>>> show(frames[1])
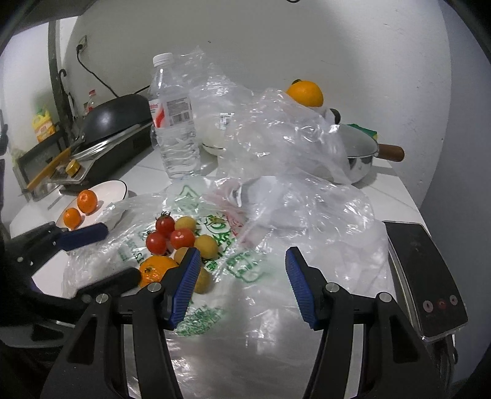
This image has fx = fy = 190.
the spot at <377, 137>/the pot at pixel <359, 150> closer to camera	The pot at pixel <359, 150>
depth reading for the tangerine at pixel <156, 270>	6 inches
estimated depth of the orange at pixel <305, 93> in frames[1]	15 inches
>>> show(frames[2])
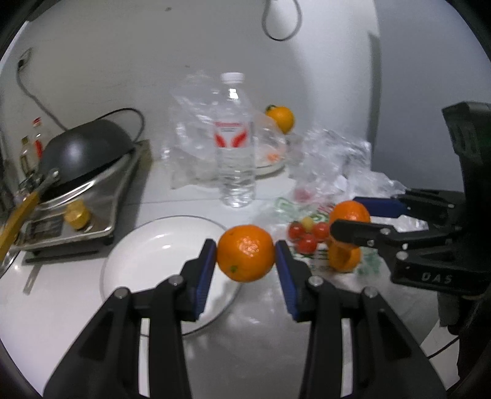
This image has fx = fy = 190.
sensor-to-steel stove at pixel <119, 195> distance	10 inches
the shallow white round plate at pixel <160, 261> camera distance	9 inches
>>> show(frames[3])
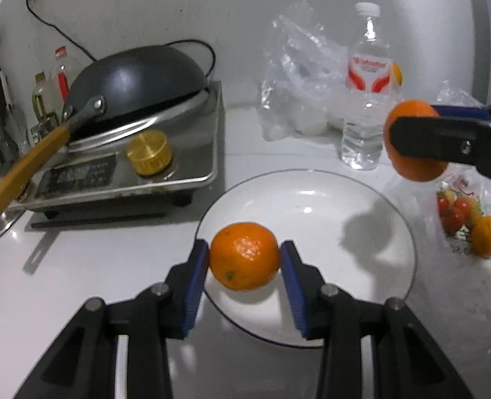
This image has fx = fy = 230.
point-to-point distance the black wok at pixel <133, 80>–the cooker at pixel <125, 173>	7 inches
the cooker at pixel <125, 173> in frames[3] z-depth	8 inches
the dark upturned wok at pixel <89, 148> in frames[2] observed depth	11 inches
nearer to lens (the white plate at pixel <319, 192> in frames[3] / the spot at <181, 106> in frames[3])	The white plate at pixel <319, 192> in frames[3]
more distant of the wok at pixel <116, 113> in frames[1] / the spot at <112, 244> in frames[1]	The wok at pixel <116, 113> in frames[1]
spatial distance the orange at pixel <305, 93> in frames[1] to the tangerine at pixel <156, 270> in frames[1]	17 inches
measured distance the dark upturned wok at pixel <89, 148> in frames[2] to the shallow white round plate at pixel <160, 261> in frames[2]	11 inches
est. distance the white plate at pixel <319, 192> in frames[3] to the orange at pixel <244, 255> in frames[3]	6 inches
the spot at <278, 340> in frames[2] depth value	6 inches
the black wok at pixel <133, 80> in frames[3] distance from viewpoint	11 inches
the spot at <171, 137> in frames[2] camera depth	14 inches
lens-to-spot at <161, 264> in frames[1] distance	6 inches
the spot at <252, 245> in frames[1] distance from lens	7 inches
